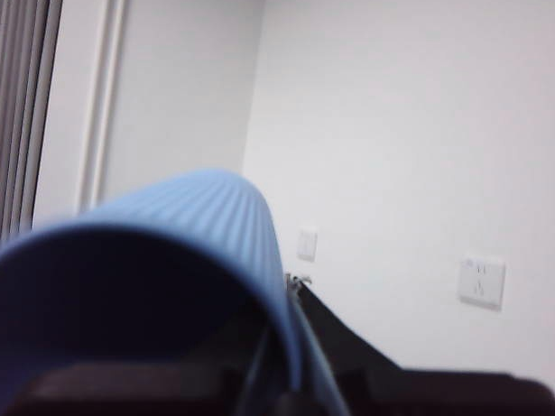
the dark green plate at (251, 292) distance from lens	dark green plate not visible
